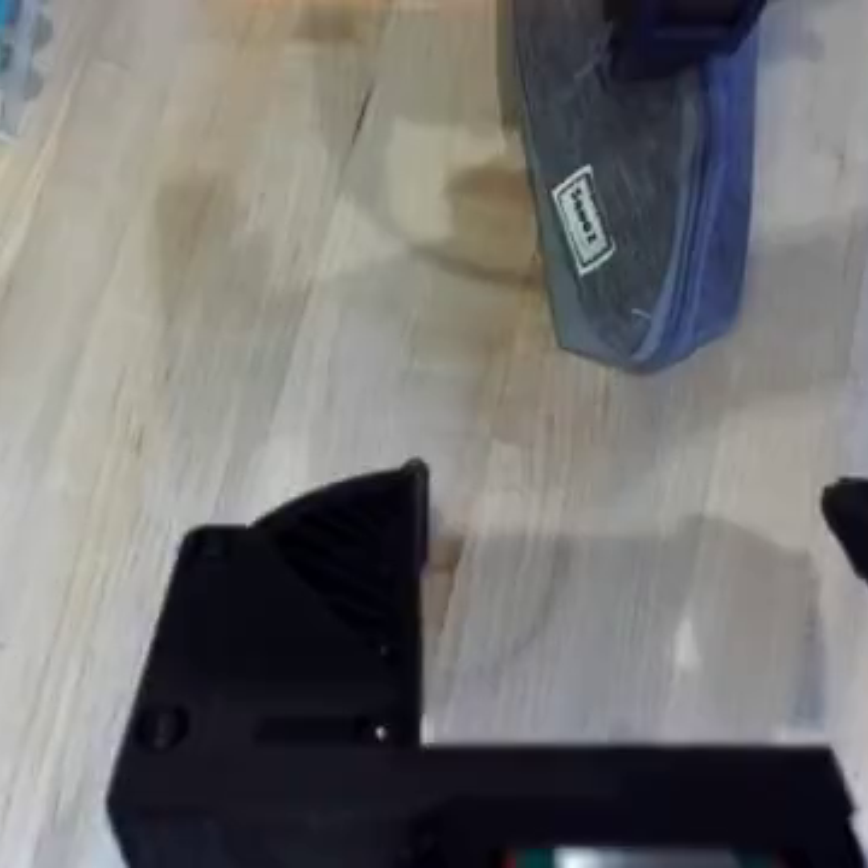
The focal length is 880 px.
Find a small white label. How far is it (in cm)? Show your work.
Location: (579, 218)
Opposite edges: (570, 177), (597, 267)
Size in pixels = √((597 − 570)² + (267 − 177)²) = 94 px
Actual size ≈ 3.7 cm
Distance = focal length × actual size / size in pixels = 880 × 3.7 / 94 = 34.6 cm
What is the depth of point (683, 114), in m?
0.29
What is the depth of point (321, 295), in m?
0.38
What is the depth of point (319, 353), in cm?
37.9
